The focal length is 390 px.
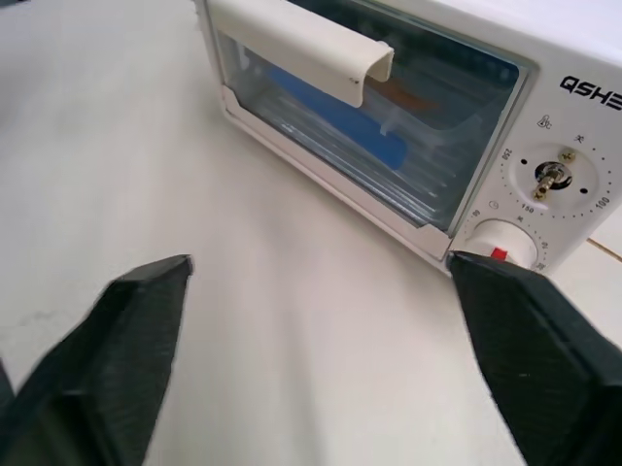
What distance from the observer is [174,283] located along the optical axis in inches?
3.51

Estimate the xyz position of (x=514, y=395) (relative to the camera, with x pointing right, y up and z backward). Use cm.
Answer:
(3.9, -3.1, -7.2)

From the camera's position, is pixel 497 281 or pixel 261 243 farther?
pixel 261 243

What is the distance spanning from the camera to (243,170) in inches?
14.56

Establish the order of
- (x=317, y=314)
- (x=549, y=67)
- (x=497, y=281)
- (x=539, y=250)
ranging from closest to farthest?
1. (x=497, y=281)
2. (x=549, y=67)
3. (x=539, y=250)
4. (x=317, y=314)

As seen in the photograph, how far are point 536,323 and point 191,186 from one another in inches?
13.21

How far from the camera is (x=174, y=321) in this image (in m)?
0.088

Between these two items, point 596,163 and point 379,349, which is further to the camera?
point 379,349

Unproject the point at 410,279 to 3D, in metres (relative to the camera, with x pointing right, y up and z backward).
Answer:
(0.079, -0.036, -0.288)

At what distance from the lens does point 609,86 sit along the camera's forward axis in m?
0.138

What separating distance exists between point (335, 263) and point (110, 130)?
298 millimetres

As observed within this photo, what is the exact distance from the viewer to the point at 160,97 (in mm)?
450

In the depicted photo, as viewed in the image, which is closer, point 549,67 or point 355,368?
point 549,67

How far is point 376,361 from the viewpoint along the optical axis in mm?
255

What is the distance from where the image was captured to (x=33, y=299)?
297 millimetres

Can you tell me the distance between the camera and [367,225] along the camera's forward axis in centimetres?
32.0

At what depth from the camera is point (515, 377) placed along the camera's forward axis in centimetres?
7.1

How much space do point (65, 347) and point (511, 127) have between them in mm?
188

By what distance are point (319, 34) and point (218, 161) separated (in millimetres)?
206

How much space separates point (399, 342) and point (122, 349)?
0.743ft

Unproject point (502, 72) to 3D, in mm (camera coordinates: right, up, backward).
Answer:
(93, 75, -179)

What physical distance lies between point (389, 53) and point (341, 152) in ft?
0.477

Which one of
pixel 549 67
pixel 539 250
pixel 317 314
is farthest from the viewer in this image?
pixel 317 314
